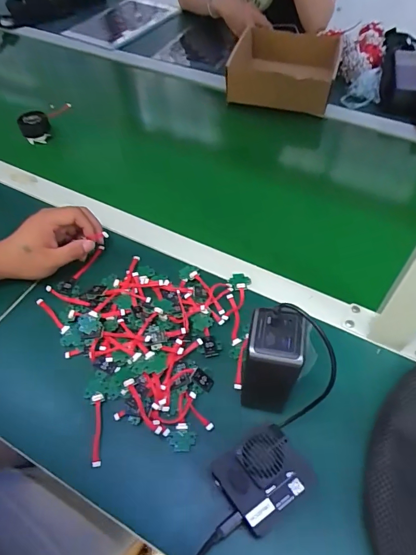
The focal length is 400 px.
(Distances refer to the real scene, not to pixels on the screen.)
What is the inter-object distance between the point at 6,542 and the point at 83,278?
338 millimetres

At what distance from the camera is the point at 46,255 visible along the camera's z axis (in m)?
0.502

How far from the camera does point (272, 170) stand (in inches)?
46.30

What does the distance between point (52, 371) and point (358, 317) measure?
1.862 ft

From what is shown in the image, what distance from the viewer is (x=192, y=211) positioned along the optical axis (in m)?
1.512

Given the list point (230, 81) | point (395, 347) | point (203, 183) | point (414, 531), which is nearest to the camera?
point (414, 531)

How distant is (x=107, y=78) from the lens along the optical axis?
1.067m

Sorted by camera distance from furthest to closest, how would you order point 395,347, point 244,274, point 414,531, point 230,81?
point 230,81 > point 244,274 > point 395,347 > point 414,531

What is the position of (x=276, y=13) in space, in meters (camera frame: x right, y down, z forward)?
(0.183, -0.703, 1.056)

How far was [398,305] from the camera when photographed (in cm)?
40.9

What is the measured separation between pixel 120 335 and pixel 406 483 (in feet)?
1.083

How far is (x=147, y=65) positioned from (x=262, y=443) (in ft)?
2.929

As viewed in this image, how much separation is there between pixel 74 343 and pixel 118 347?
0.187ft

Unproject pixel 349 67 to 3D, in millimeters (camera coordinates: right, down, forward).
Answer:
(291, -432, 816)

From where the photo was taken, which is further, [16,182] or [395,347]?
[16,182]

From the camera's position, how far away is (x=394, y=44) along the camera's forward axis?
848 millimetres

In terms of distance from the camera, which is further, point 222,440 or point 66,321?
point 66,321

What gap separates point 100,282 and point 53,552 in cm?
34.4

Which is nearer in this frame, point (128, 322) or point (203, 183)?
point (128, 322)

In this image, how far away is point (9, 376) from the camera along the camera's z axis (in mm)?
746

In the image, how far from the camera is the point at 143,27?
1030 mm

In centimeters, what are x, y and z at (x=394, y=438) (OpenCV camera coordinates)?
(18.1, 15.6, 38.5)

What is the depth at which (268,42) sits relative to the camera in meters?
0.870
